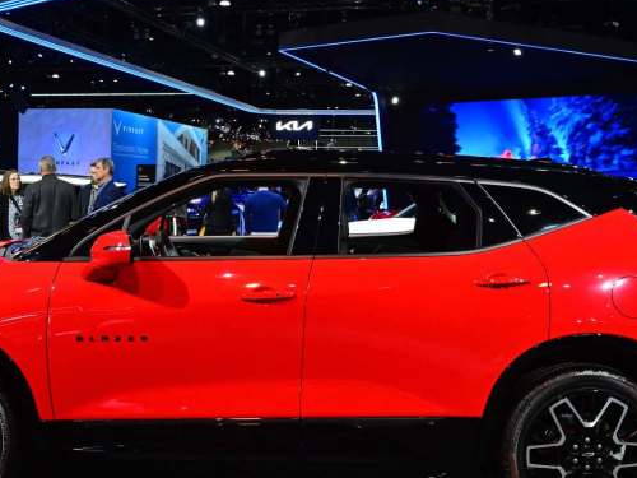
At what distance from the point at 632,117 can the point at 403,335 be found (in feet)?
53.4

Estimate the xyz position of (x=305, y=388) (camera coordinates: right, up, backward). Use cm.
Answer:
(-6, -62, -313)

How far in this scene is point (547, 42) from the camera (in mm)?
14858

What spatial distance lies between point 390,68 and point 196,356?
1519 centimetres

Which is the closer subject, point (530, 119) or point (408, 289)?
point (408, 289)

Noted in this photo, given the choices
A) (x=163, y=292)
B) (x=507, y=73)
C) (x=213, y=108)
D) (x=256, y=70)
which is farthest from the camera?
(x=213, y=108)

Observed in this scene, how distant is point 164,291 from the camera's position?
3.09 metres

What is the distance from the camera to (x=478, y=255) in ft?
10.6

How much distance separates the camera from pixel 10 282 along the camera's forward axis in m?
3.10

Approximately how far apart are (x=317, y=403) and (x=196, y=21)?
18.7m

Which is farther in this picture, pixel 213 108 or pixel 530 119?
pixel 213 108

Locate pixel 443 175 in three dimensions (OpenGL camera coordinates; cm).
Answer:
(56, 29, -340)

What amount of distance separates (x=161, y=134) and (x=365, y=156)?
18760mm

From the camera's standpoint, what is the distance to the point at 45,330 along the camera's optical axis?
305cm

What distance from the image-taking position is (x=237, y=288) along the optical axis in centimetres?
309

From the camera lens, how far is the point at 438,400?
3.18 metres

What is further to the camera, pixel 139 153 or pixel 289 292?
pixel 139 153

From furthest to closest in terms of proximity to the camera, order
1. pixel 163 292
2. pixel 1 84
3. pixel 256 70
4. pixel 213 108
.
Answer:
1. pixel 213 108
2. pixel 256 70
3. pixel 1 84
4. pixel 163 292

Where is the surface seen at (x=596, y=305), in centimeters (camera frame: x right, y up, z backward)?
(115, -27, -320)

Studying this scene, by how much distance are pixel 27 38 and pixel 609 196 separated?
604 inches

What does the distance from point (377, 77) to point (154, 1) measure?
6255 mm

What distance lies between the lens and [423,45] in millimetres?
15129

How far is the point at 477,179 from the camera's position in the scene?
3.38 metres
